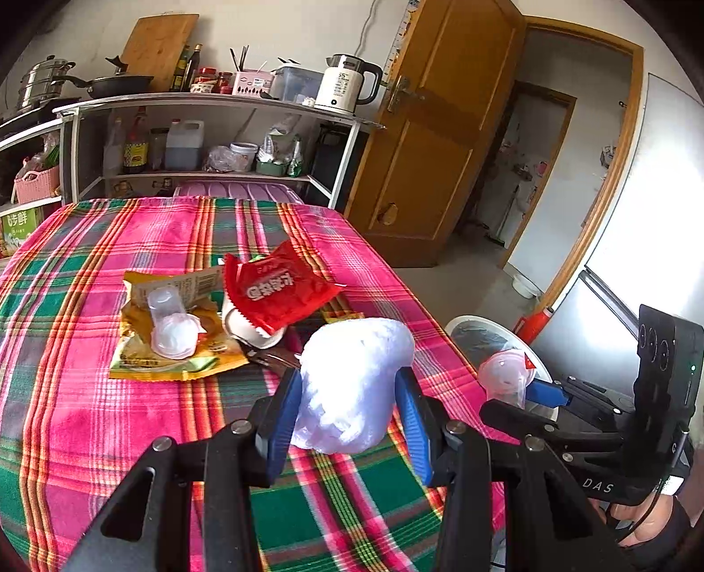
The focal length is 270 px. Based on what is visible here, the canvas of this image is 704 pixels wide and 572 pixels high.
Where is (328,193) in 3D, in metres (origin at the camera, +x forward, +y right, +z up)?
(1.055, -0.091, 0.373)

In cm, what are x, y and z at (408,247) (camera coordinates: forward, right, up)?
(153.9, 32.6, 22.0)

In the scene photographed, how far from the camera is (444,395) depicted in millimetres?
227

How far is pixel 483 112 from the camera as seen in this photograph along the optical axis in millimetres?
1154

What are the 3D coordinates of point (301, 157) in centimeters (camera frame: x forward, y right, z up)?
(114.5, -22.8, 59.4)

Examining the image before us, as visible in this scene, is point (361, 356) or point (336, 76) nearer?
point (361, 356)

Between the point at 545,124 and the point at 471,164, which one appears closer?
the point at 471,164

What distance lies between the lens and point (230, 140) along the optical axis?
3.462 ft

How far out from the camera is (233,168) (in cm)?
100.8

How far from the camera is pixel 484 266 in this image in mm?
2267

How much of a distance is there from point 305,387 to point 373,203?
3.985 feet

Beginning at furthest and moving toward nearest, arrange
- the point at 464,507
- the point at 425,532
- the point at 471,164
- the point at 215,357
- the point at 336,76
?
1. the point at 471,164
2. the point at 336,76
3. the point at 215,357
4. the point at 425,532
5. the point at 464,507

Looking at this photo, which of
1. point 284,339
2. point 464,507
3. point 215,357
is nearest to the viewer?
point 464,507

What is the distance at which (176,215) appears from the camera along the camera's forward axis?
1.156 ft

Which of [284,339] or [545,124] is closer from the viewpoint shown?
[284,339]

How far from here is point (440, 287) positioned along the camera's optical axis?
5.256 ft

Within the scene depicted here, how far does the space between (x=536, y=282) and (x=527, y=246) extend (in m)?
0.351

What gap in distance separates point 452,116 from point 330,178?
69.5 cm

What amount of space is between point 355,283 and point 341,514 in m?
0.255

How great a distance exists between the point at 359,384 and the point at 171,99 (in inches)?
36.95

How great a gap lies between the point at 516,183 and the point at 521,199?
0.234m

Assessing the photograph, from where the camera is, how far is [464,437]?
67 millimetres

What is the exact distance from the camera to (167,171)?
0.876 metres
